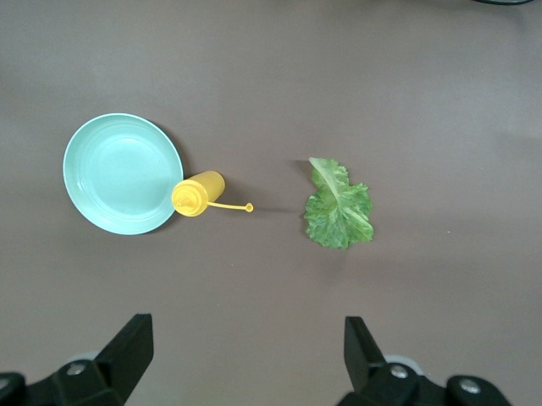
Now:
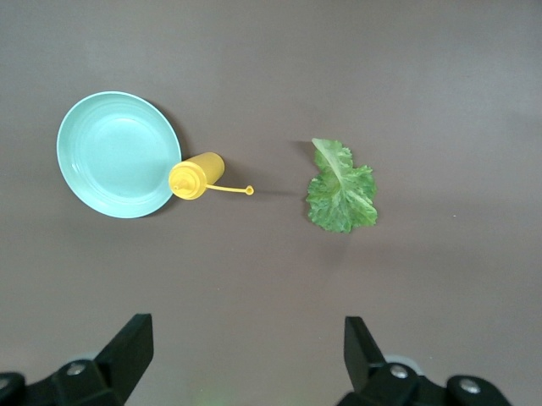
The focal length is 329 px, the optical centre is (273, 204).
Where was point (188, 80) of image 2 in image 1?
[190, 103]
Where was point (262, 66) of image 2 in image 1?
[261, 89]
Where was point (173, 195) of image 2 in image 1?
[175, 212]
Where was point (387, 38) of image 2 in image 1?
[379, 63]
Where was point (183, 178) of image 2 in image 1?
[185, 196]
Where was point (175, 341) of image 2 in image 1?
[175, 358]
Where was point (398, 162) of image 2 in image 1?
[392, 180]
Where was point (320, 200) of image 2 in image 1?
[318, 217]
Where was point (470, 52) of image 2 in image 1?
[458, 76]
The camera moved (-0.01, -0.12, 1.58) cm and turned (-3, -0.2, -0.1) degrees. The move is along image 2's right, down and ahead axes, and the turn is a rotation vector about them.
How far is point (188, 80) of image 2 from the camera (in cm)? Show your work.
In image 1: (190, 103)
Lens distortion: small
Without the rotation = (190, 103) rotated by (3, 0.2, 0.1) degrees = (190, 84)
Shift in y = 84 - 80 = 4 px, too small to triangulate
Depth by eye ≈ 50.3 cm
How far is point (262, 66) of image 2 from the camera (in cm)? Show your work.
In image 1: (261, 89)
Lens distortion: small
Without the rotation = (261, 89) rotated by (3, 0.2, 0.1) degrees = (262, 69)
Shift in y = 69 - 66 = 3 px, too small to triangulate
Depth by eye ≈ 49.5 cm
